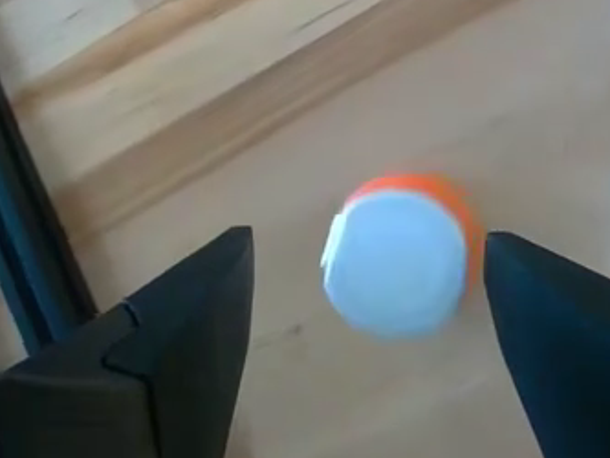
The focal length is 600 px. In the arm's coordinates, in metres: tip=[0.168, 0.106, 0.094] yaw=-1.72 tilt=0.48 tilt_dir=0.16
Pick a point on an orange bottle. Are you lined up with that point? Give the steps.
Orange bottle: pixel (402, 255)
Where the gripper would land: (371, 253)
Offset right in the picture: about 0.005 m
Offset up in the picture: about 0.000 m
Picture right, in the arm's axes = (cos(yaw), sin(yaw)) = (cos(-1.72), sin(-1.72)) = (-0.149, -0.989)
Picture up, in the arm's axes = (-sin(yaw), cos(yaw)) = (0.989, -0.149)
Move = offset right * picture right + offset up * picture up = 0.005 * (-0.149, -0.989) + 0.000 * (0.989, -0.149) = (-0.001, -0.005) m
New position = tip + move = (0.168, 0.106) + (-0.001, -0.005) = (0.167, 0.101) m
Distance to move = sqrt((-0.001)^2 + (-0.005)^2) = 0.005 m
Lined up (within 0.02 m)? 0.005 < 0.02, so yes
